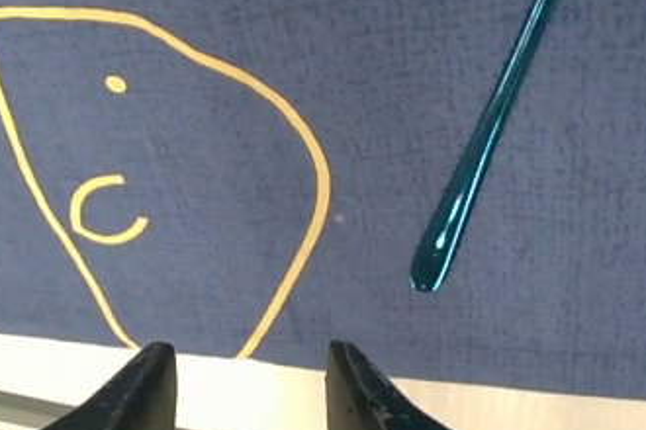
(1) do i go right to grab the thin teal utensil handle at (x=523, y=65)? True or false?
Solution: True.
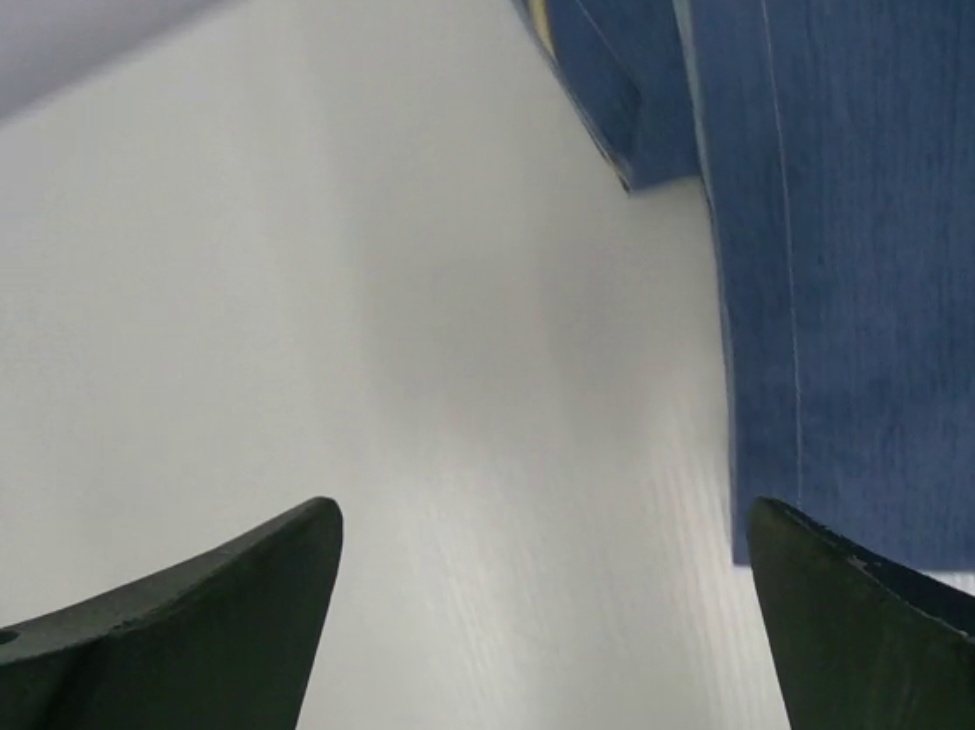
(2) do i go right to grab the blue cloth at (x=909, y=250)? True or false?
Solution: True.
